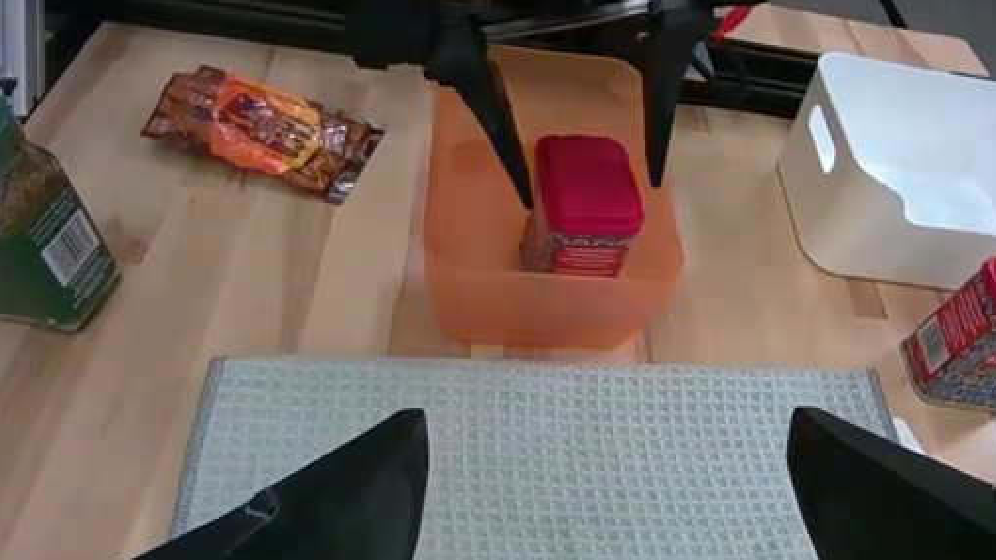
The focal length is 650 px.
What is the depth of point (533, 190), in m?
0.320
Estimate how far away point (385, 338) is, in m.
0.339
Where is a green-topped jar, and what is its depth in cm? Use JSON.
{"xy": [8, 206], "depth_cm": 25.1}
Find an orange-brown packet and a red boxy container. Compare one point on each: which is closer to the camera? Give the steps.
Orange-brown packet: at (259, 117), depth: about 40.0 cm
Red boxy container: at (582, 206), depth: about 30.2 cm
Depths: 30.2 < 40.0
Answer: red boxy container
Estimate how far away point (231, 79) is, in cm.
40.8
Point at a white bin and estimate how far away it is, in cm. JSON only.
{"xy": [961, 158], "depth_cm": 50.4}
